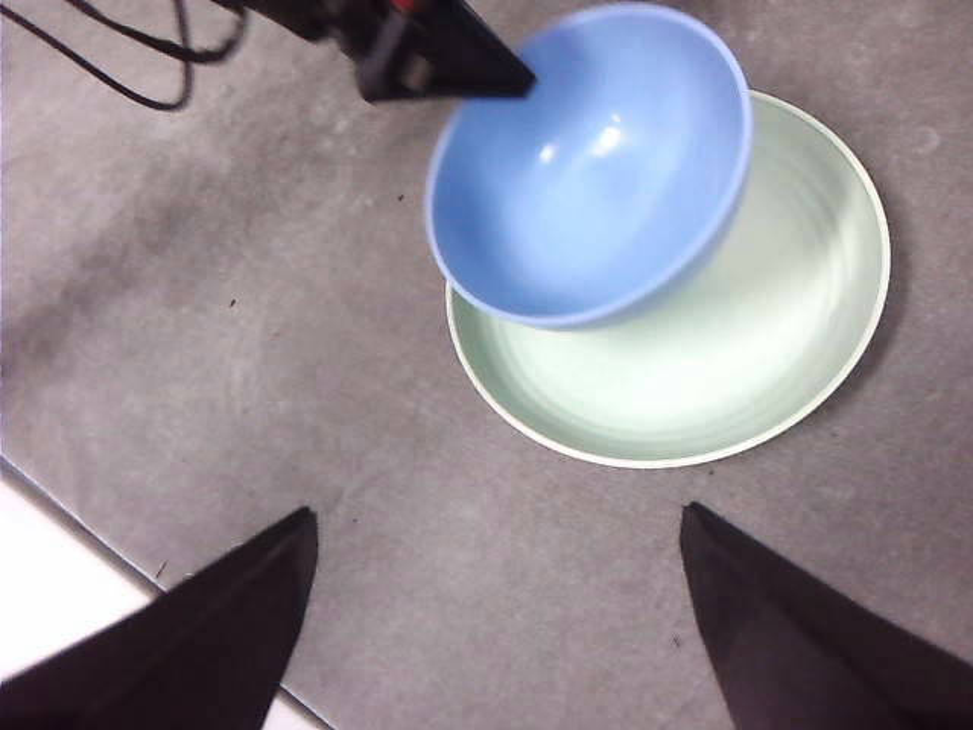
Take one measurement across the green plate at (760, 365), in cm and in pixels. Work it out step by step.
Physical size ≈ 18.7 cm
Edges: (511, 425), (876, 192)
Size in pixels = √((876 - 511)² + (425 - 192)²) = 433 px
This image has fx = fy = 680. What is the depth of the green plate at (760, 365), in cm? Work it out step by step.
Distance = focal length × physical size / size in pixels = 680 × 18.7 / 433 = 29.4 cm
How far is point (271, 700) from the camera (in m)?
0.105
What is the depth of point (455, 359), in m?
0.359
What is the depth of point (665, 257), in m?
0.296
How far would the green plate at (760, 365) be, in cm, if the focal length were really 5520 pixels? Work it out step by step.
Distance = focal length × physical size / size in pixels = 5520 × 18.7 / 433 = 238.4 cm
